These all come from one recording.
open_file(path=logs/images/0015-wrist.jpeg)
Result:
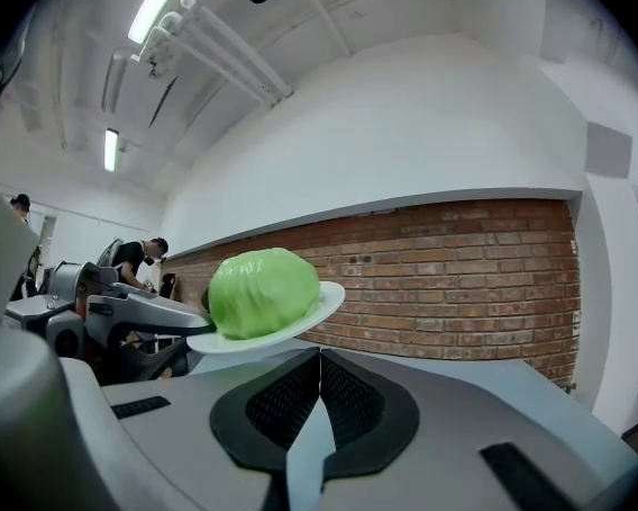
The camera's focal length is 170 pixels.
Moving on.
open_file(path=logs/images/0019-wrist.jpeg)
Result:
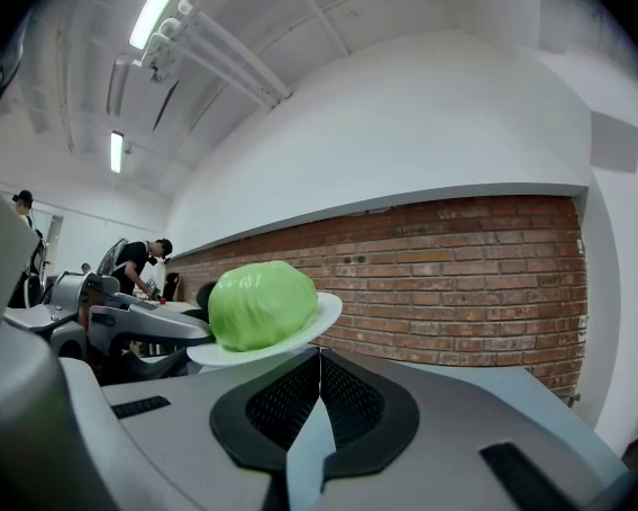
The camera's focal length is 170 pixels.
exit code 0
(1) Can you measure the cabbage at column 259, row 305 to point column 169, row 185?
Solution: Around 15.0 feet.
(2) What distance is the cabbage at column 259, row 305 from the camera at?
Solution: Around 0.4 feet.
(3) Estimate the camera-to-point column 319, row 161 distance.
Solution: Around 2.7 feet.
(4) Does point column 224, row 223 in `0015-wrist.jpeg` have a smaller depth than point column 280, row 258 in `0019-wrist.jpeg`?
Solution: No.
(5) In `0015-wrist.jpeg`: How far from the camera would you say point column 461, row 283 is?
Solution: Around 1.8 feet.
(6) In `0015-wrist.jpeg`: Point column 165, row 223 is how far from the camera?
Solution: Around 9.0 feet.
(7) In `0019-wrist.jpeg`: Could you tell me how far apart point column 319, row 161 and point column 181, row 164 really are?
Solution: Around 10.5 feet.
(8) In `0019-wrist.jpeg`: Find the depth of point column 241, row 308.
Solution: Around 0.4 feet.
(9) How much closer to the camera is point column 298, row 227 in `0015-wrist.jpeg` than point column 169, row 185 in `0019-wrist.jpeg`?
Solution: 6.3 feet.
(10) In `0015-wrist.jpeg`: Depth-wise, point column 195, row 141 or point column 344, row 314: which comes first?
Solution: Point column 344, row 314.
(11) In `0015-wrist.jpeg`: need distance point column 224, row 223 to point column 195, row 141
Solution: Around 6.5 feet.
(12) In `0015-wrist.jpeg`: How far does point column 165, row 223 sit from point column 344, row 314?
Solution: Around 12.8 feet.
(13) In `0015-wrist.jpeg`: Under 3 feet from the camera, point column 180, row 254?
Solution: No.
